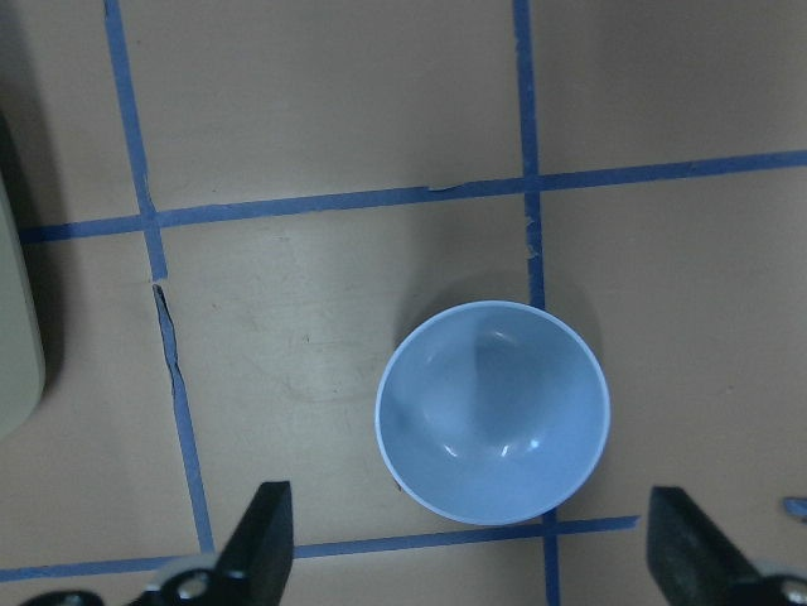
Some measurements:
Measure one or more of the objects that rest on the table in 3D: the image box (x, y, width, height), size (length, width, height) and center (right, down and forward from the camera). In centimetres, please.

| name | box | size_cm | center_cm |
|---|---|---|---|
| light blue bowl | [376, 300, 234, 225] | [13.1, 12.9, 5.6] | [5.1, 6.2, 36.6] |

